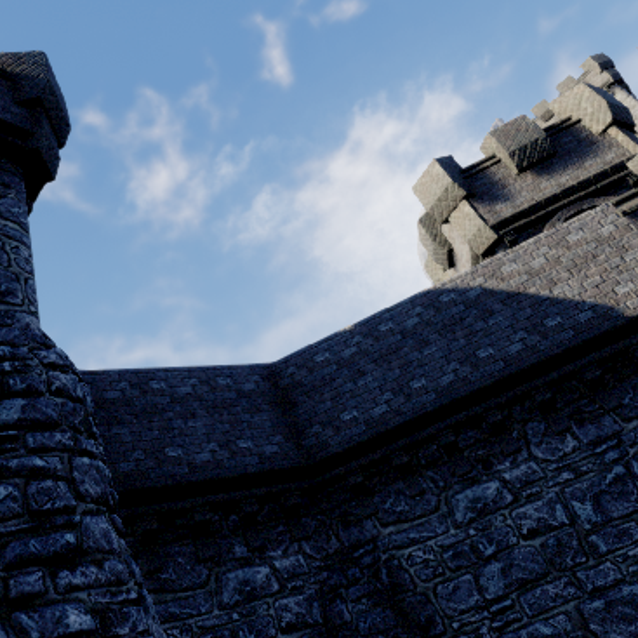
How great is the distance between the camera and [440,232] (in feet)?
69.8

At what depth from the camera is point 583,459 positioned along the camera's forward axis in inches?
442

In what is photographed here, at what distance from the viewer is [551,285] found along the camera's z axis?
12400 millimetres

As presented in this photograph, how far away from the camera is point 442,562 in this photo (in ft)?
35.7

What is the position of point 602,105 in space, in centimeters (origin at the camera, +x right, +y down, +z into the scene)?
(885, -686, 1882)

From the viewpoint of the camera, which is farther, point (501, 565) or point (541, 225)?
point (541, 225)

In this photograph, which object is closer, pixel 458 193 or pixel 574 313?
pixel 574 313

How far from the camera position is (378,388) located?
40.0ft

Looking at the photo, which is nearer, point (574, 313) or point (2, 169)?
point (2, 169)

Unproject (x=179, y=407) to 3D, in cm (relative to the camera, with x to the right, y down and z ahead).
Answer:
(-284, 177, 1100)

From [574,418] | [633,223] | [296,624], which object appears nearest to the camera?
[296,624]

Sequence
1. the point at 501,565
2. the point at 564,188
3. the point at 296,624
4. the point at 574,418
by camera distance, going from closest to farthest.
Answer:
the point at 296,624
the point at 501,565
the point at 574,418
the point at 564,188

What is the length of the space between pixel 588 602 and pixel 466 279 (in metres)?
6.35

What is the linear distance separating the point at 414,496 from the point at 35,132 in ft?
33.9

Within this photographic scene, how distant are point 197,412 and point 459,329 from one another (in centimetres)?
582

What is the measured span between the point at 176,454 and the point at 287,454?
240 centimetres

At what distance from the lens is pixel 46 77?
10.9 meters

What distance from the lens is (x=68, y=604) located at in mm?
5336

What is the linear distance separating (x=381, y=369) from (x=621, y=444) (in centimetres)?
451

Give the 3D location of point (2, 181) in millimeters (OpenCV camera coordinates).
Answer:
(-5867, -2547, 9503)

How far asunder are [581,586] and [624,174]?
12847 millimetres

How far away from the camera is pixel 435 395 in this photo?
1185cm

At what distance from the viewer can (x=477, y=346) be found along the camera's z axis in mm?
12134
